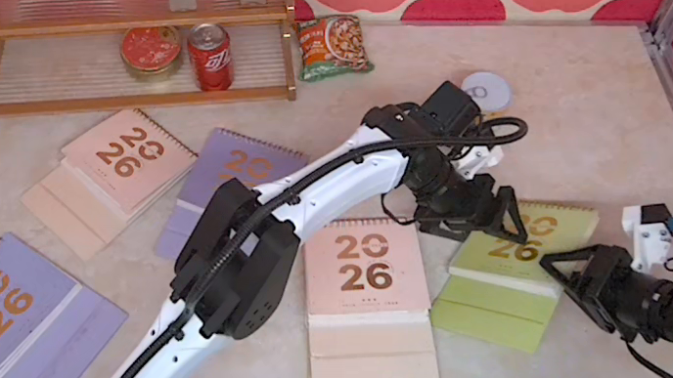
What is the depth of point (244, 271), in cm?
64.2
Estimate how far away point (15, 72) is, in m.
1.17
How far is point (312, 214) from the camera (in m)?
0.66
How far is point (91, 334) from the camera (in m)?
0.89
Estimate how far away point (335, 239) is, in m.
0.94
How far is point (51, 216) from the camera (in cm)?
99.6
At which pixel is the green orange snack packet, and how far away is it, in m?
(330, 45), 1.168 m
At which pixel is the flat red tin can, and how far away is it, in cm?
(147, 53), 113.0 cm
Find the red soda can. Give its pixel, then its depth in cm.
(211, 51), 104.8 cm
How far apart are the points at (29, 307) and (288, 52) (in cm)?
54.1
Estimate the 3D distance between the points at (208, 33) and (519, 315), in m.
0.56
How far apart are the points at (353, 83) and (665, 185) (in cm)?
47.6
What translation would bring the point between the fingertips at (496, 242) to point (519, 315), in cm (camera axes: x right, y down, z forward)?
-0.2, 6.3, -9.9
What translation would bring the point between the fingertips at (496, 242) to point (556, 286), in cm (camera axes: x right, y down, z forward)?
3.2, 2.5, -12.0
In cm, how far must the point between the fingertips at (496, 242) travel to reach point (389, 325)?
18.0
